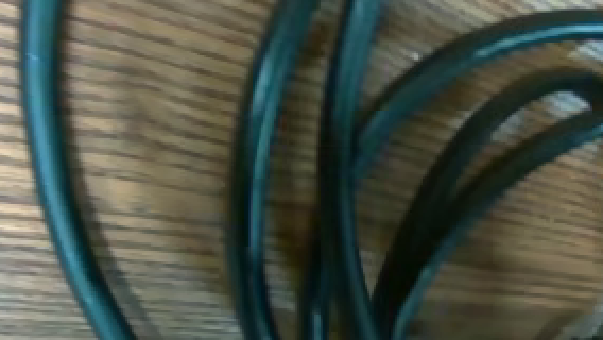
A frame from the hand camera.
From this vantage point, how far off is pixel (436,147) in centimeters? 14.5
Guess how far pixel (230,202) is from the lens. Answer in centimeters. 12.5
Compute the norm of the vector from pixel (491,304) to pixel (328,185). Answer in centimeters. 6.6
